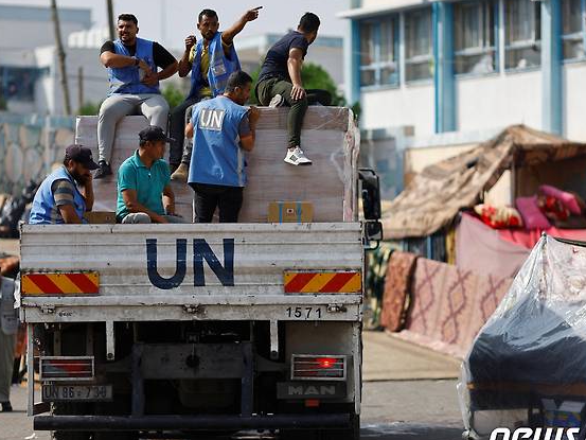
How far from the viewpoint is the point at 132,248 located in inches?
404

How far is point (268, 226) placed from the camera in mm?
10187

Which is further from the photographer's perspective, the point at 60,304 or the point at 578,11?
the point at 578,11

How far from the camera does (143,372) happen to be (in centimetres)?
1043

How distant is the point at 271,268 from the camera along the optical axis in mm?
10225

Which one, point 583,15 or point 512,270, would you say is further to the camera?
point 583,15

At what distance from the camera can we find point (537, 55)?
2902 centimetres

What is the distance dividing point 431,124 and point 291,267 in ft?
72.7

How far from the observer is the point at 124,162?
11.3 m

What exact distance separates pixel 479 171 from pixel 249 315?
589 inches

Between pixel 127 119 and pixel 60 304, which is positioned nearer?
pixel 60 304

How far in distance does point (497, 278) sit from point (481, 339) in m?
7.87

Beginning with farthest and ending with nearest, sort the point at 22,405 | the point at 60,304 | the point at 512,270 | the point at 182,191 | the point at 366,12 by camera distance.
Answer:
the point at 366,12 → the point at 512,270 → the point at 22,405 → the point at 182,191 → the point at 60,304

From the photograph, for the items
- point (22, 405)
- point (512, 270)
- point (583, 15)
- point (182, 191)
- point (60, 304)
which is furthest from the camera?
point (583, 15)

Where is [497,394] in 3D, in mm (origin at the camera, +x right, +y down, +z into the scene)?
(1758, 1503, 12980)

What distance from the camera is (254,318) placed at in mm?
10231

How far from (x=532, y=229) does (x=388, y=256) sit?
2665mm

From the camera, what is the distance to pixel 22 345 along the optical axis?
1951 centimetres

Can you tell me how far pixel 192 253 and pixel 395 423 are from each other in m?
5.46

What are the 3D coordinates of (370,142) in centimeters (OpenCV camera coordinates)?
(165, -165, 3227)

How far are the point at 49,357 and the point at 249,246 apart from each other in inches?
63.4

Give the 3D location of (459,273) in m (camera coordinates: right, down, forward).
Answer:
(2.47, 0.79, 22.46)

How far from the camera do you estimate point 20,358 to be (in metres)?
19.8
